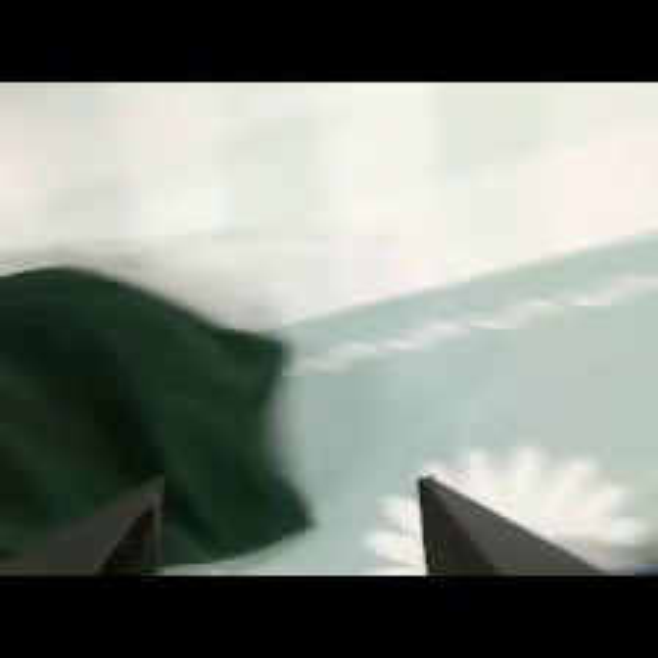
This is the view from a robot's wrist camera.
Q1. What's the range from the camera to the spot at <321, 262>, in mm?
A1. 285

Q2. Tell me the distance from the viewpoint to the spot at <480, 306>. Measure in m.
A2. 0.280

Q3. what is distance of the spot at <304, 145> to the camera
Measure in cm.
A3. 27.2

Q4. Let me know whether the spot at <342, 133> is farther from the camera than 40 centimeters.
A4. No.

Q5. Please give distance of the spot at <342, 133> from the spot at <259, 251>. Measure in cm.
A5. 5.8

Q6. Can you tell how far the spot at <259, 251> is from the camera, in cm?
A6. 28.8

